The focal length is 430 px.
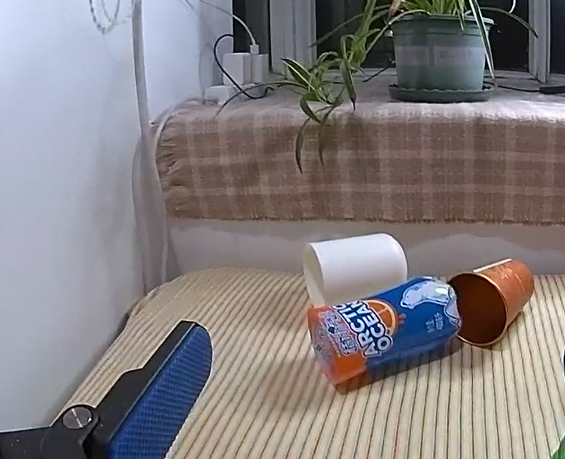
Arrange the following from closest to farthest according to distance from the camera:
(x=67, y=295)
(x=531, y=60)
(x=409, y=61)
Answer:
1. (x=67, y=295)
2. (x=409, y=61)
3. (x=531, y=60)

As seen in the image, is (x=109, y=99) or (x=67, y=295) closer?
(x=67, y=295)

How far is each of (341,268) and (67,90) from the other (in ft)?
1.138

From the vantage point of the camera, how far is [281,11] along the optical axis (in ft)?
3.567

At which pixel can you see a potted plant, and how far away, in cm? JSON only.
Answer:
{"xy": [438, 46], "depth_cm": 48.5}

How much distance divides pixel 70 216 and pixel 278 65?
2.819 feet

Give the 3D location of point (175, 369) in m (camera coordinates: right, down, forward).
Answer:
(-0.027, 0.033, 0.097)

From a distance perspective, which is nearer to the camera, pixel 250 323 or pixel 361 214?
pixel 250 323

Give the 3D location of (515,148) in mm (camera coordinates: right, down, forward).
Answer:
(254, -90, 416)

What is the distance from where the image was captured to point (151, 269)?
58.0 cm

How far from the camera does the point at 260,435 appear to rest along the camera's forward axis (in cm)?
30.0

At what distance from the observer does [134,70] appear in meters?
0.512

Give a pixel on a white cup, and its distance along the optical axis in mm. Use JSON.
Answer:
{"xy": [356, 265], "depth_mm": 419}

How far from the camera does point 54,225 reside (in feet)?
1.333

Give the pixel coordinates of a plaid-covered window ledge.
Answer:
(473, 164)

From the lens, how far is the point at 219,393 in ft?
1.142

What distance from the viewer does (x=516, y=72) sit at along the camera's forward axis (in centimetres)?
103.1

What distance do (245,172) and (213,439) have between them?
0.320 m

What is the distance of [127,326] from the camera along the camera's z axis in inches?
18.17

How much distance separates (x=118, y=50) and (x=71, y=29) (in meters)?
0.087
